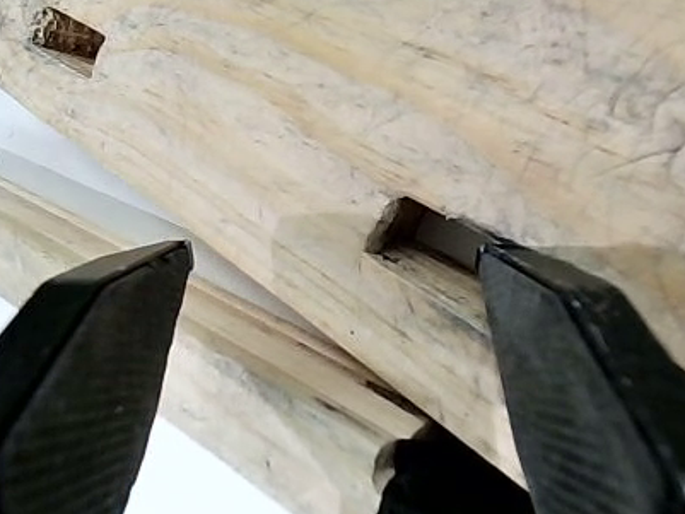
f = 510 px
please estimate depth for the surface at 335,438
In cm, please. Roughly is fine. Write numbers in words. ten centimetres
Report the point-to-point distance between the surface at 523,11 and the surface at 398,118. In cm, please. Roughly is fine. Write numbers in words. three centimetres
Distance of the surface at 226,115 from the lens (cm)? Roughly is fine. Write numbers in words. twelve centimetres
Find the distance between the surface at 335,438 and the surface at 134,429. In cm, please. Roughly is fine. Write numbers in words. three centimetres
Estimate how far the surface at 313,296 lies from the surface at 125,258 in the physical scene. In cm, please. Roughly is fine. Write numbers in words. four centimetres
